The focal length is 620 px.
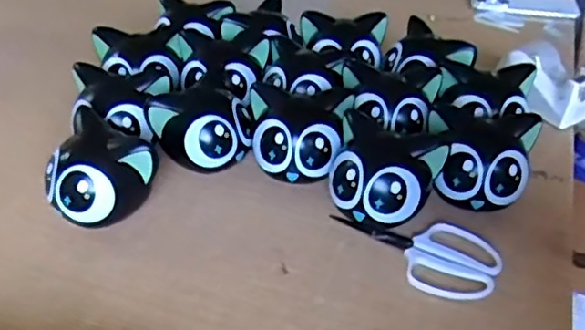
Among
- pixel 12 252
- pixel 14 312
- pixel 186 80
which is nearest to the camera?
pixel 14 312

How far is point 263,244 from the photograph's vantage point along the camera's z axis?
57.5cm

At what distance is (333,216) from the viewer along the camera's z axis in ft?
1.958

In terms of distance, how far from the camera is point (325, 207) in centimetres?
60.8

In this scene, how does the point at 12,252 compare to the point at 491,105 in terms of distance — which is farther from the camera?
the point at 491,105

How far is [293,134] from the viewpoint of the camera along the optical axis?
600 mm

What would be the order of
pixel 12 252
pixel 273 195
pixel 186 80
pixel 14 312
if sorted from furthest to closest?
pixel 186 80
pixel 273 195
pixel 12 252
pixel 14 312

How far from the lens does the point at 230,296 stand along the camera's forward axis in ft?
1.700

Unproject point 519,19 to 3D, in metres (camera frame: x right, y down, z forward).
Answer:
(0.352, -0.225, 0.959)

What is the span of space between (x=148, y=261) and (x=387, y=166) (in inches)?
8.92

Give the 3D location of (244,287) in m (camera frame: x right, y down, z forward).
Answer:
(-0.041, 0.104, 0.528)

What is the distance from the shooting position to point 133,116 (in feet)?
2.048

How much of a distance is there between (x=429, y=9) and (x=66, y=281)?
26.77 inches

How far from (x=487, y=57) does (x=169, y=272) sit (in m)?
0.548

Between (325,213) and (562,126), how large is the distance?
31.7cm

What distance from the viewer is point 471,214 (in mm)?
591

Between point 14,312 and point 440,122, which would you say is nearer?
point 14,312

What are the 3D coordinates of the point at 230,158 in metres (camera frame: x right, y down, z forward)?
(-0.062, -0.007, 0.617)

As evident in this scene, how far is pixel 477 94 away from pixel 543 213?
0.138 m

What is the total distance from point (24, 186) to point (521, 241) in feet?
1.600

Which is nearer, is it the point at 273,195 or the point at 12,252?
the point at 12,252

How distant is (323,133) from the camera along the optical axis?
1.960ft

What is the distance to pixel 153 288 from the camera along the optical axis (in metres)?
0.523
